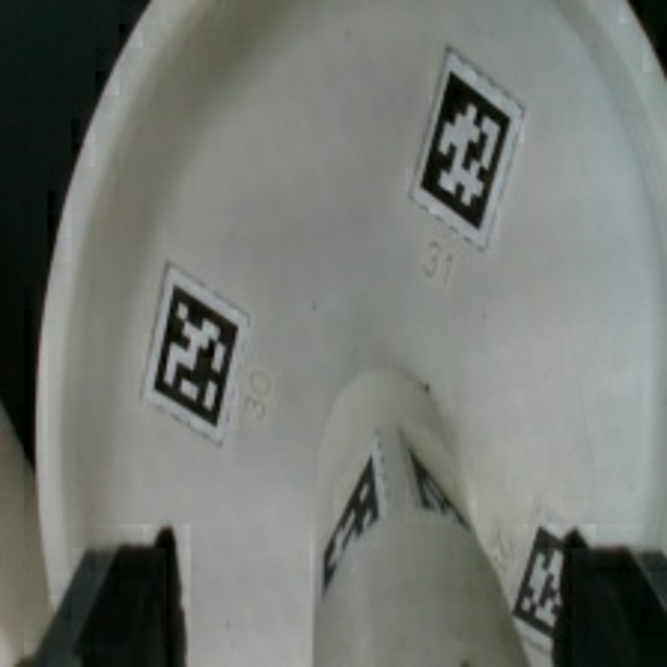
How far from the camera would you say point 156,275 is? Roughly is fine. It's about 14 cm away.
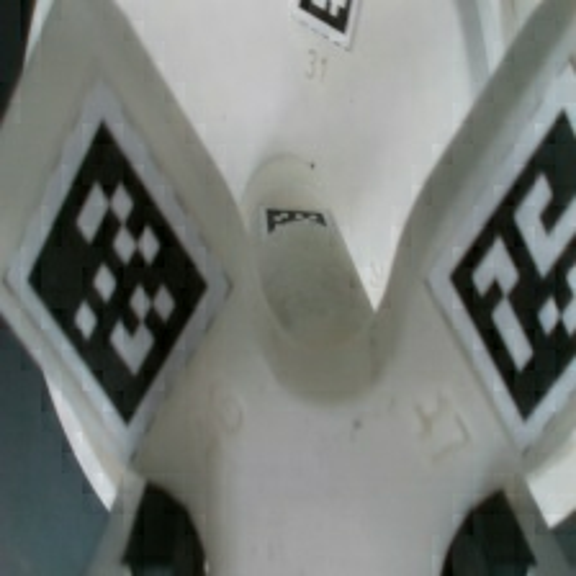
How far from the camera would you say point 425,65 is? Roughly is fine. It's about 17 cm away.
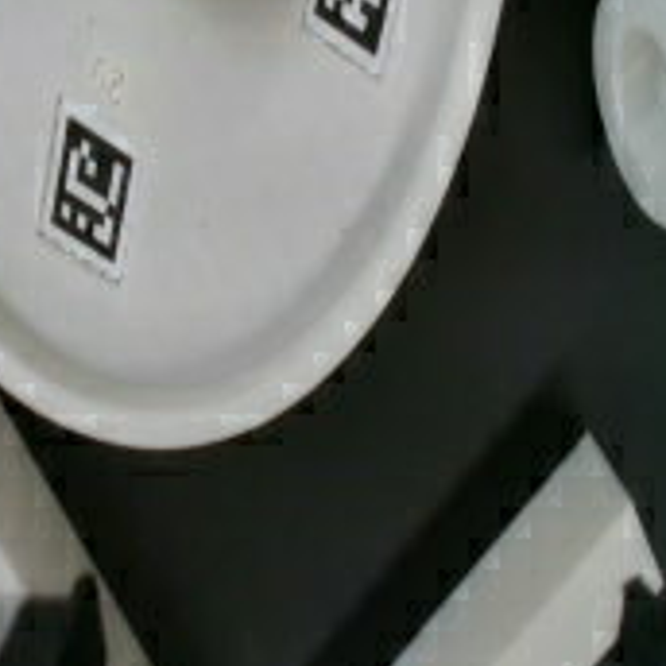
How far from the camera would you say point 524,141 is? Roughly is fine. It's about 19 cm away.
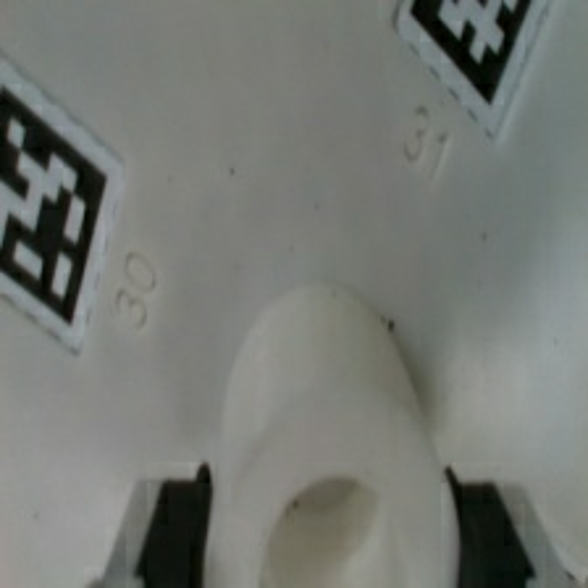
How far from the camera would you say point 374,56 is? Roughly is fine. It's about 8 cm away.
